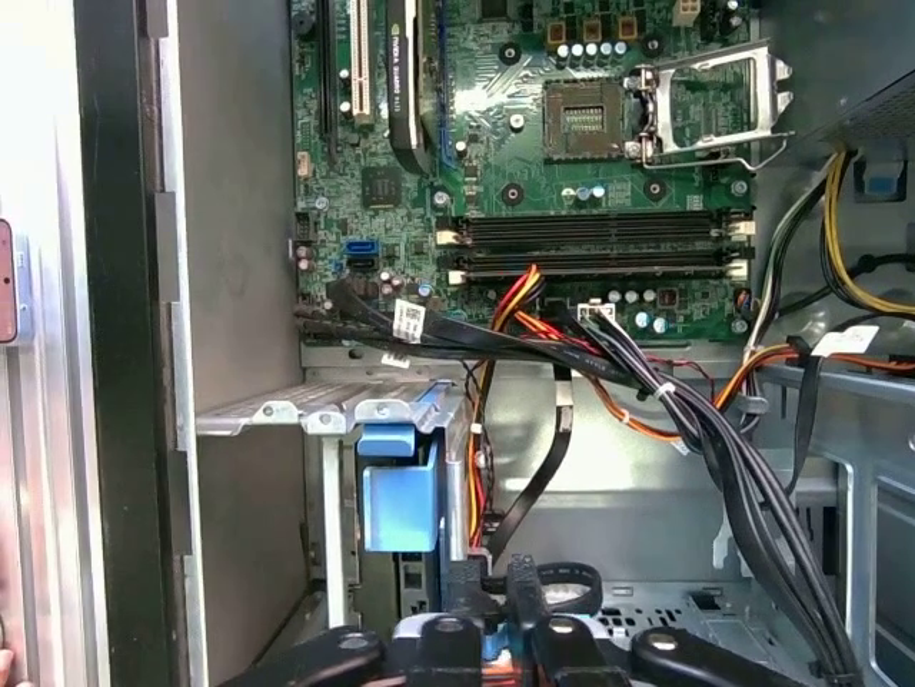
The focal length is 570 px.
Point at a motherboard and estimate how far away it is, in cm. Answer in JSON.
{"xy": [572, 145], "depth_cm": 29.9}
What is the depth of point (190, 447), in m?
0.168
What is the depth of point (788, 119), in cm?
26.6
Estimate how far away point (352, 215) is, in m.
0.311
